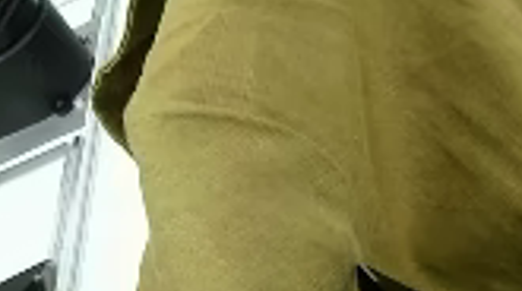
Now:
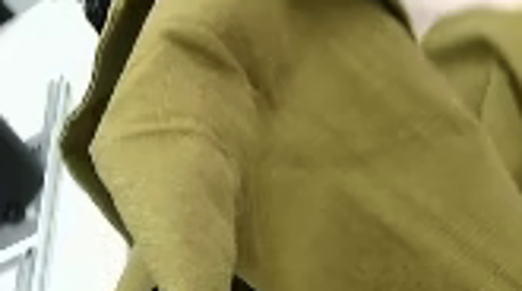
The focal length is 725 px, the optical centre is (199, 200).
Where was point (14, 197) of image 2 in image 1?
[62, 87]
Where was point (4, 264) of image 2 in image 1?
[52, 151]
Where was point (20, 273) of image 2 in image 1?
[67, 161]
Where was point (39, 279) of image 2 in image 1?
[86, 167]
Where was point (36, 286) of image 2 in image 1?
[83, 173]
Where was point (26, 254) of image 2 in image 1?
[74, 143]
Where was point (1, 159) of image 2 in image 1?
[50, 46]
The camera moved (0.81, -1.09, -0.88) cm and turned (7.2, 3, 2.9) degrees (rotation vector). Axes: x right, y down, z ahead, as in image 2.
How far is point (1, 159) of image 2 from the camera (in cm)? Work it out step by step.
Same point in image 1: (50, 46)
Lens distortion: small
Corrected for the turn = (50, 46) rotated by (-7.2, -3, -2.9) degrees = (8, 146)
Parallax in y = 146 − 159 = -13 px
Pixels from centre = 146 − 200 = -54 px
Depth = (focal length × move down − pixels from centre × move ahead) ÷ parallax = (725 × (-1.09) − (-54) × (-0.88)) ÷ (-13) = (-790.25 − 47.52) ÷ (-13) = -837.77 ÷ (-13) = 64.4 cm
